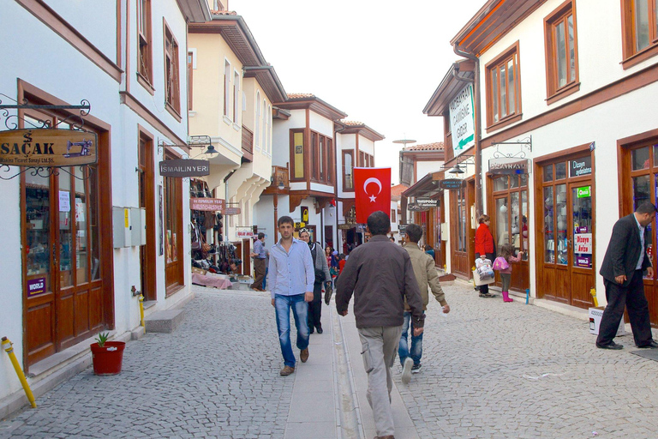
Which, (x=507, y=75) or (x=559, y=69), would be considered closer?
(x=559, y=69)

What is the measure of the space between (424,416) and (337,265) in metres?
23.5

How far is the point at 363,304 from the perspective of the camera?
5082 millimetres

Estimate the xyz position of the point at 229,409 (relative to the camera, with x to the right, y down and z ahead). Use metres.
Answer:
(-0.90, 1.71, 5.72)

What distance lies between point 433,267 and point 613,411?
2.18 m

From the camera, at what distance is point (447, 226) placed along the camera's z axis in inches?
875

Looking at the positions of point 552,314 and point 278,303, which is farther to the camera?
point 552,314

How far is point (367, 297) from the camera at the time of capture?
5066 millimetres

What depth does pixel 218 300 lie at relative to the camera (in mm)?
15125

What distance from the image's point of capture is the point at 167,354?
8.25 m

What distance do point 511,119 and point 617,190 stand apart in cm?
499

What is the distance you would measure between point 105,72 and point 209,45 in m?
10.2

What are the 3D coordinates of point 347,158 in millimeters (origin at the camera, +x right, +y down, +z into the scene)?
(1239, -4121, 42781)

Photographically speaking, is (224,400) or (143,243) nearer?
(224,400)

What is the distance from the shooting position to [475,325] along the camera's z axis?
1064 cm

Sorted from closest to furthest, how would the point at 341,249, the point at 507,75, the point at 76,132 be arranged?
1. the point at 76,132
2. the point at 507,75
3. the point at 341,249

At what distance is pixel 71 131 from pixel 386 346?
3326 mm

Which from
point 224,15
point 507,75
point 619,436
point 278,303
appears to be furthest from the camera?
point 224,15

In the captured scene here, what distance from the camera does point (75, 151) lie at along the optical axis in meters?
5.66

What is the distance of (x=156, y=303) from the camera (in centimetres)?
1157

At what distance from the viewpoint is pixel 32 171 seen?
6.54 meters

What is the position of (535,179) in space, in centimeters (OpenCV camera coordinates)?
(418, -81, 1286)

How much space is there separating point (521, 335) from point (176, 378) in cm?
517
